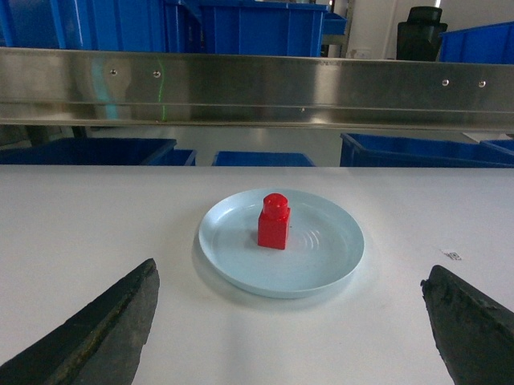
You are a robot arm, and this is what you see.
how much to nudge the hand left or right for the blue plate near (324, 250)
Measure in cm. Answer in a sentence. The lateral offset of the blue plate near (324, 250) from the gripper fingertips is 5.6 cm to the right.
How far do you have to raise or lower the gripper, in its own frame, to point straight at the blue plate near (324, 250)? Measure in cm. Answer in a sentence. The gripper's vertical error to the blue plate near (324, 250), expressed in its own frame, is 16.0 cm down.
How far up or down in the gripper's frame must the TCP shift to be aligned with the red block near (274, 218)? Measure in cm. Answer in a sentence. The up/down move of the end effector in its own frame that lines it up with the red block near (274, 218) is 12.1 cm down.
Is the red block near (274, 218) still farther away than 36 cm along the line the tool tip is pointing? no
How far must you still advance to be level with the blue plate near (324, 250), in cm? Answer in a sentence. In the pointing direction, the distance still to close between the jaws and the blue plate near (324, 250) is 20.6 cm.
